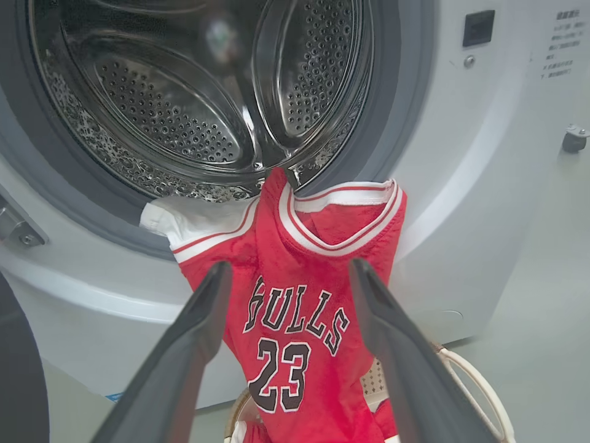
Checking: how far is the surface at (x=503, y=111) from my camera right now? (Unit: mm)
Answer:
196mm or so.
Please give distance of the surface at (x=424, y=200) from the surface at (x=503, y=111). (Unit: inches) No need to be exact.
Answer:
Close to 3in.
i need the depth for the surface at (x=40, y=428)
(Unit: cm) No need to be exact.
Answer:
Looks like 21cm.
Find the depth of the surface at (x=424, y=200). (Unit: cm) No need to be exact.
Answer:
It's about 24cm away.
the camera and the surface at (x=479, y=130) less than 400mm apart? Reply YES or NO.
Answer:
YES.
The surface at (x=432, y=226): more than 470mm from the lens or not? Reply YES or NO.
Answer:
NO.
